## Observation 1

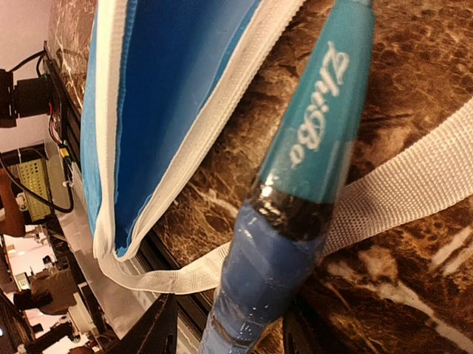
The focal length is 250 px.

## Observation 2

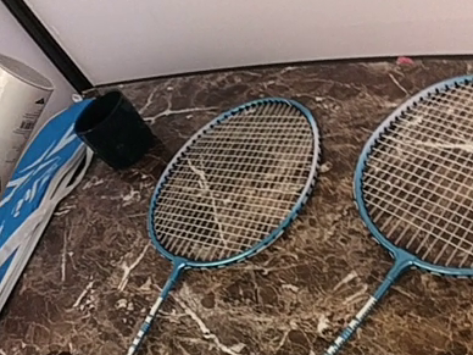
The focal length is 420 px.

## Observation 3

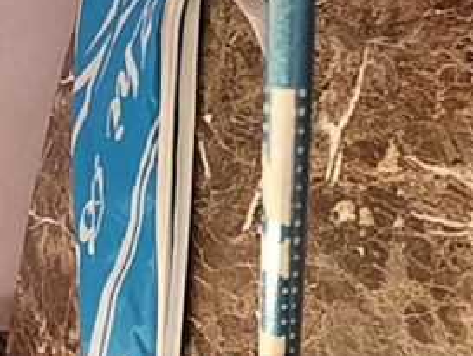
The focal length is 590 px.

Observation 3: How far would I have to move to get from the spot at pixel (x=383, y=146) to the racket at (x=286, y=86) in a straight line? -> The segment joining the spot at pixel (x=383, y=146) and the racket at (x=286, y=86) has a length of 20.4 cm.
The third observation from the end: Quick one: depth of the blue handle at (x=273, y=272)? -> The camera is separated from the blue handle at (x=273, y=272) by 5.8 cm.
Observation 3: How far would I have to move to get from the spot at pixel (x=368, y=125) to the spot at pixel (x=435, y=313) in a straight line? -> A straight line from the spot at pixel (x=368, y=125) to the spot at pixel (x=435, y=313) would be 9.7 cm long.
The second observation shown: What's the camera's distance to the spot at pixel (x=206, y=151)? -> Measured from the camera, the spot at pixel (x=206, y=151) is 51.9 cm away.
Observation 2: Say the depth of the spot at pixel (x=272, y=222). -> The depth of the spot at pixel (x=272, y=222) is 39.8 cm.
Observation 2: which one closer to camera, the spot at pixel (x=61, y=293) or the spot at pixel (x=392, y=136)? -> Weighing the spot at pixel (x=61, y=293) against the spot at pixel (x=392, y=136) for camera distance, the nearer is the spot at pixel (x=392, y=136).
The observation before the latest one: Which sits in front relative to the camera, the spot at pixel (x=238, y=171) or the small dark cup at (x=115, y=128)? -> Comparing the spot at pixel (x=238, y=171) and the small dark cup at (x=115, y=128), the smaller distance from the camera belongs to the spot at pixel (x=238, y=171).
